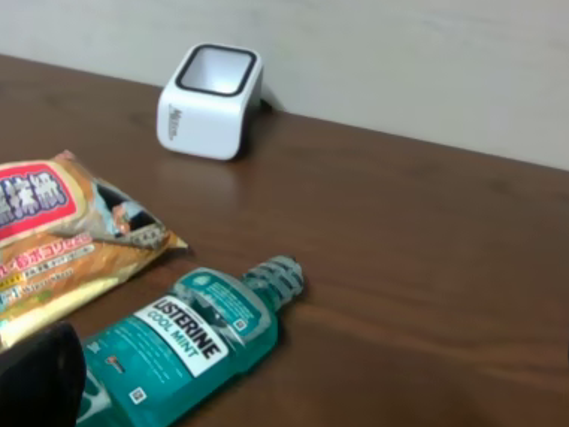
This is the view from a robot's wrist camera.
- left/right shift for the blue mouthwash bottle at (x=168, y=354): left 0.074 metres
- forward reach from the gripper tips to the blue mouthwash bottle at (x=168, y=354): 0.111 metres
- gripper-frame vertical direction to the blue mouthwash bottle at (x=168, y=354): down
